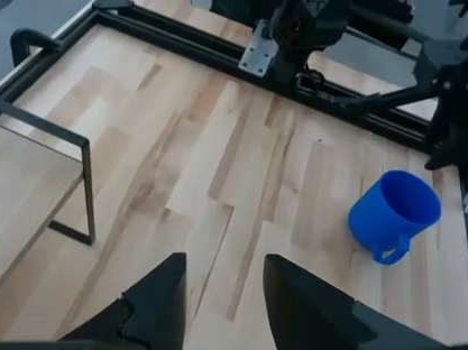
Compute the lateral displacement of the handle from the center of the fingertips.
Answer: Right: 24.1 cm.
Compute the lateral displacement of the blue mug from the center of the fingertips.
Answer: Right: 23.1 cm.
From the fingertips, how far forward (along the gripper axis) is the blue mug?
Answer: Roughly 34.7 cm.
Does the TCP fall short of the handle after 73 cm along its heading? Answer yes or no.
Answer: No.
